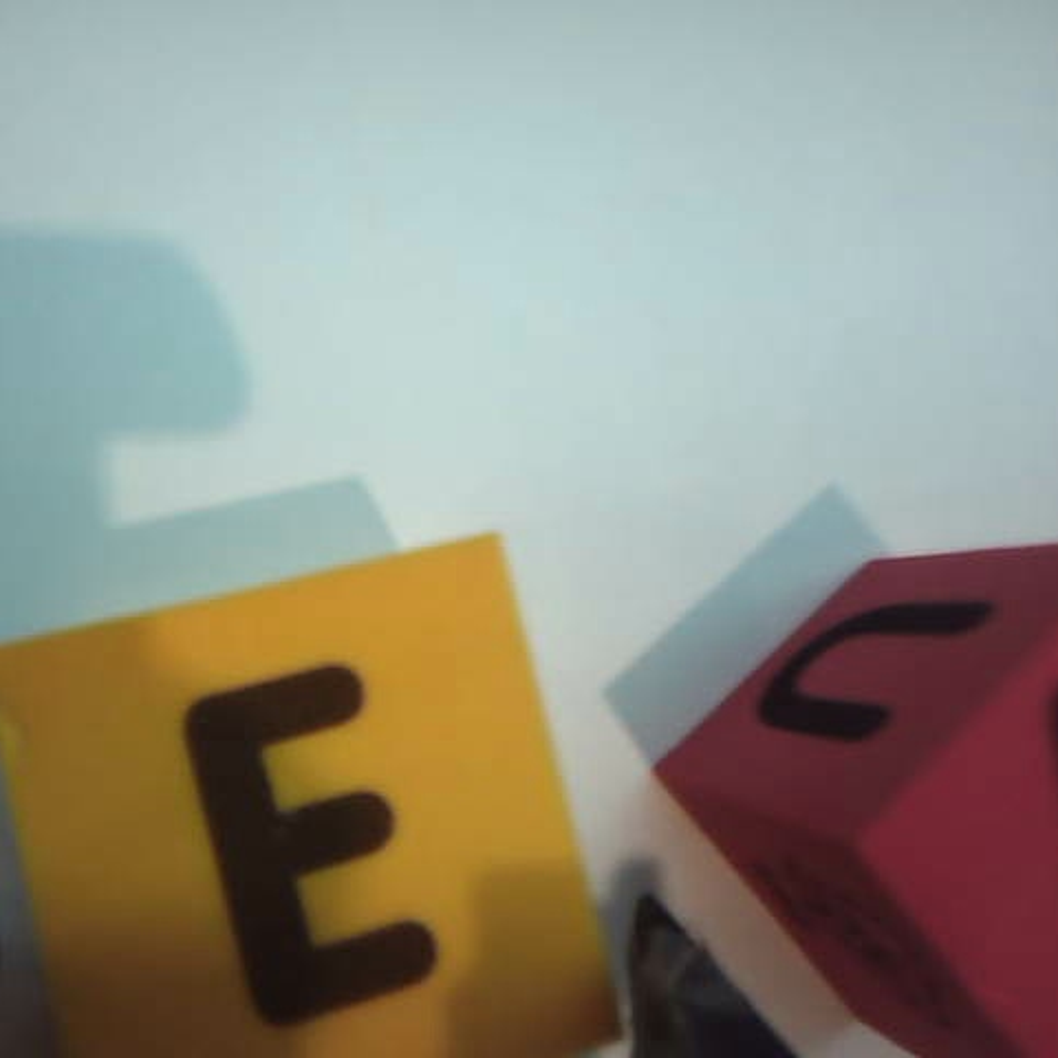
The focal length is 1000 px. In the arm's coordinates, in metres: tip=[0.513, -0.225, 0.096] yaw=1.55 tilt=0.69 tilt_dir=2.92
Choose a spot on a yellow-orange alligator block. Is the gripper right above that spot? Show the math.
Yellow-orange alligator block: pixel (298, 814)
Where the gripper would land: (306, 932)
Offset right in the picture ≈ -0.002 m
Offset up in the picture ≈ 0.011 m
Picture right, in the arm's axes = (cos(yaw), sin(yaw)) = (cos(1.55), sin(1.55)) = (0.021, 1.000)
Picture up, in the arm's axes = (-sin(yaw), cos(yaw)) = (-1.000, 0.021)
Move = offset right * picture right + offset up * picture up = -0.002 * (0.021, 1.000) + 0.011 * (-1.000, 0.021) = (-0.011, -0.002) m
Goal = tip + move = (0.513, -0.225) + (-0.011, -0.002) = (0.502, -0.227) m
Length of the move = sqrt((-0.011)^2 + (-0.002)^2) = 0.011 m
Lined up (within 0.02 m)? 0.011 < 0.02, so yes
